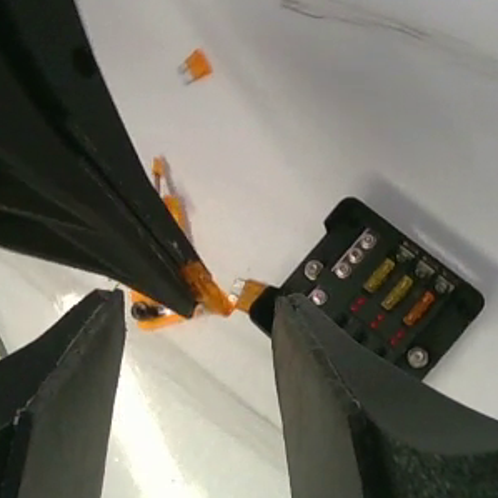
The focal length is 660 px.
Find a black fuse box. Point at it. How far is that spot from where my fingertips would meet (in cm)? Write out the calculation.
Where the fingertips would meet: pixel (184, 305), depth ~ 14.9 cm
Black fuse box: pixel (383, 288), depth ~ 33.1 cm
Ahead = object depth - fingertip depth = 33.1 - 14.9 = 18.2 cm
Right of the fingertips ~ 9.4 cm
Down from the fingertips ~ 1.4 cm
Distance = sqrt(ahead**2 + right**2 + down**2) = sqrt(18.2**2 + 9.4**2 + 1.4**2) = 20.5 cm
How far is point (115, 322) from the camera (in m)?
0.135
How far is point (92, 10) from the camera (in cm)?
47.6
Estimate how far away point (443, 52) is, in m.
0.380
